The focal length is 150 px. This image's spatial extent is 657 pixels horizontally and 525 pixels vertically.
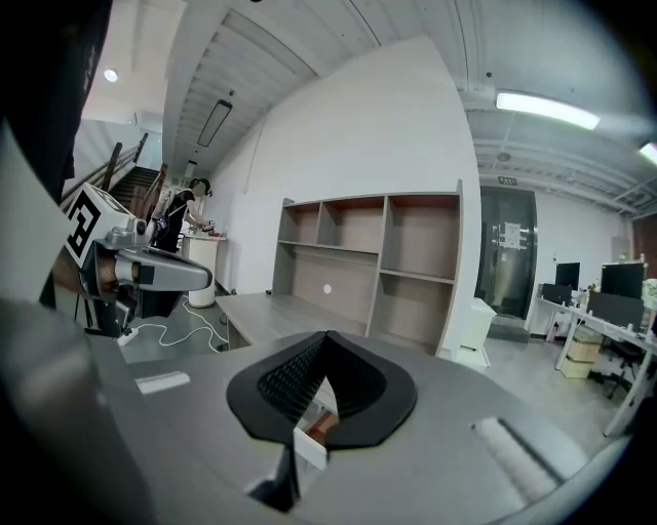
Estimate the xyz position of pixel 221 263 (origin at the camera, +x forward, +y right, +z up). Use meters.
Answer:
(1.921, -1.515, -0.072)

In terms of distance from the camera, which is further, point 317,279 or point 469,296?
point 317,279

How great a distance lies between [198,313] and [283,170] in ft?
5.015

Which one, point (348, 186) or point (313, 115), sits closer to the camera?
point (348, 186)

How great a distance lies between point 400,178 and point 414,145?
189 mm

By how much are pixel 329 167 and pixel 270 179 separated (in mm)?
685

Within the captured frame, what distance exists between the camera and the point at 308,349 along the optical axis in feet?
0.277

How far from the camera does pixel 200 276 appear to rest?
5.10 inches

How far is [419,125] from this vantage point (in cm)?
54.5

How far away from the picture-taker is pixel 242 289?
1454 mm

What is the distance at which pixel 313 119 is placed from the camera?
99.6 cm

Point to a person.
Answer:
(188, 210)

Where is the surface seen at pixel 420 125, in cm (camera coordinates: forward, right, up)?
(54.3, 43.9, 63.7)

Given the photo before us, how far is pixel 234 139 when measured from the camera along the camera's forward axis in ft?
7.072

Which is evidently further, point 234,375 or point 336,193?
point 336,193

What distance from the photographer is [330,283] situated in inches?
32.08

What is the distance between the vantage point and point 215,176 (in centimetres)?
290.1

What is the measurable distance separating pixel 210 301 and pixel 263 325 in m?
1.323
